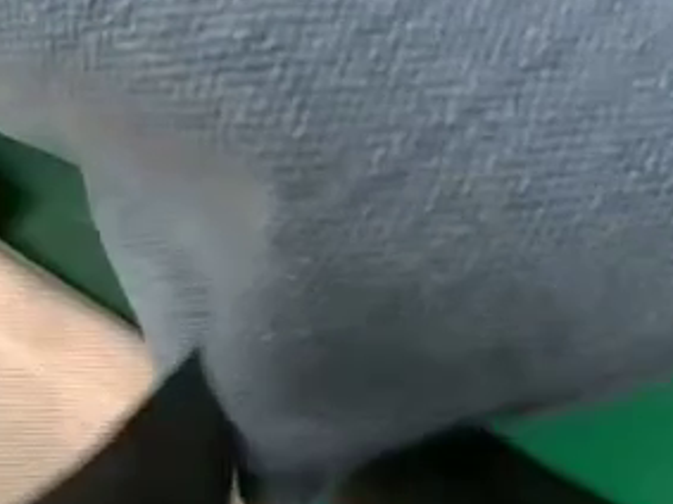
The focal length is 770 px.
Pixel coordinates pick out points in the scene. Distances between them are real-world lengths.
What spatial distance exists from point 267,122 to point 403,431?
0.033 meters

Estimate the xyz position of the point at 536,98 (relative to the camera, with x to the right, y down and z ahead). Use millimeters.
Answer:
(16, -12, 66)

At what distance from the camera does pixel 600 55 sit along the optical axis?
66 mm

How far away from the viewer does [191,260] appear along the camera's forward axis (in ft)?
0.282

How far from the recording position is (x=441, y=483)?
6.7 centimetres

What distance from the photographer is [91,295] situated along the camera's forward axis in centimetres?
13.4

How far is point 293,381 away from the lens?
8.2 centimetres

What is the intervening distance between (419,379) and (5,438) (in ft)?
0.267

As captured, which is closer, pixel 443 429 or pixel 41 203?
pixel 443 429

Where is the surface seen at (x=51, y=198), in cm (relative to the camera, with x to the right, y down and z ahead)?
(-5.2, -1.0, 13.3)

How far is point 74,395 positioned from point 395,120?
0.088 m

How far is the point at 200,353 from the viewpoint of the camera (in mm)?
91

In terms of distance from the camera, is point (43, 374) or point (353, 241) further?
point (43, 374)

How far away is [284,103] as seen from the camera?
0.065m

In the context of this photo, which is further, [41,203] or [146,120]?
[41,203]

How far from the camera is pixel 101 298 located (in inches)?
5.26

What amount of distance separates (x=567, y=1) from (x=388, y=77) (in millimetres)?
15

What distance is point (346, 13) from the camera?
0.204 feet

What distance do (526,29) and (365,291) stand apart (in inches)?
1.04

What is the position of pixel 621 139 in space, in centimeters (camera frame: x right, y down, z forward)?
(2.3, -0.9, 6.8)
